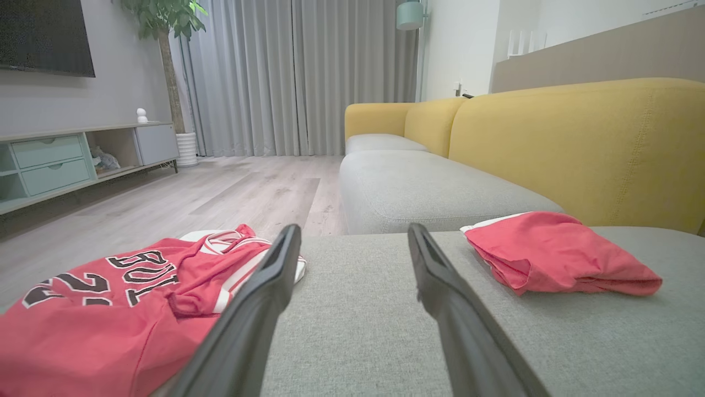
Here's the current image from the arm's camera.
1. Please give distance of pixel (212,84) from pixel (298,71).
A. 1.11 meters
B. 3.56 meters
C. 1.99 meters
A. 1.11 meters
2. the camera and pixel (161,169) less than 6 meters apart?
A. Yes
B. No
A. Yes
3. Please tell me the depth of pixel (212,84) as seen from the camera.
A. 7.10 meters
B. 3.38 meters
B. 3.38 meters
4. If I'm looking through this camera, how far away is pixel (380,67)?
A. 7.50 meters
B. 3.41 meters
B. 3.41 meters
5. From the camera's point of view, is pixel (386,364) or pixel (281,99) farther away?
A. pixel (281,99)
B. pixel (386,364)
A. pixel (281,99)
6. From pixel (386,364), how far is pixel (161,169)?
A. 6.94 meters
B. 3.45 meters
B. 3.45 meters
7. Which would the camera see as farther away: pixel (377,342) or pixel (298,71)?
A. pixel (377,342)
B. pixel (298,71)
B. pixel (298,71)
